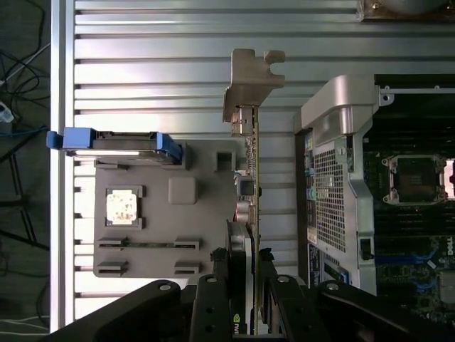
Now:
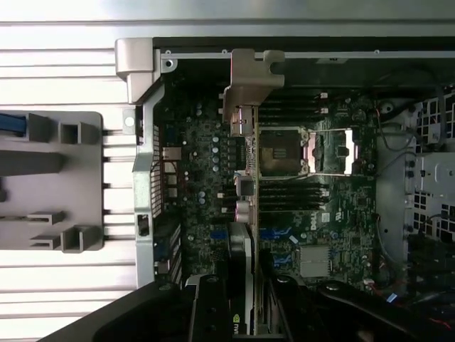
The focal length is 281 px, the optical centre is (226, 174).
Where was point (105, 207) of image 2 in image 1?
hidden
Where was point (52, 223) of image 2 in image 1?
[198, 250]
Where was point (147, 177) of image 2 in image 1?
[370, 203]
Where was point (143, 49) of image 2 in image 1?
[366, 85]
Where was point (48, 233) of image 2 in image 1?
[185, 260]
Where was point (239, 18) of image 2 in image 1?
[368, 55]
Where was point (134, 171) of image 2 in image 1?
[357, 197]
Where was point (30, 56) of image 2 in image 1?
[172, 89]
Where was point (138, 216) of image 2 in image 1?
[361, 240]
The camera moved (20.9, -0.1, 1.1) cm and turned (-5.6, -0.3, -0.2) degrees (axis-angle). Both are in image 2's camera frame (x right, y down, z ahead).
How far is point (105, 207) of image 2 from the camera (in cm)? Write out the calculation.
Match in image 1: hidden, so can't triangulate
Estimated depth ≈ 42.4 cm
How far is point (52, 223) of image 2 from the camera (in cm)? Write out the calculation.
Match in image 1: (198, 250)
Lens distortion: small
Corrected for the turn = (198, 250) rotated by (5.6, 0.3, 0.2) degrees = (200, 221)
Parallax in x = 200 - 52 = 148 px
Pixels from centre = 200 - 226 = -26 px
Depth = (focal length · move right - pixels from centre · move ahead) / parallax = (281 · 20.9 - (-26) · 1.1) / 148 = (5872.9 - (-28.6)) / 148 = 5901.5 / 148 = 39.9 cm
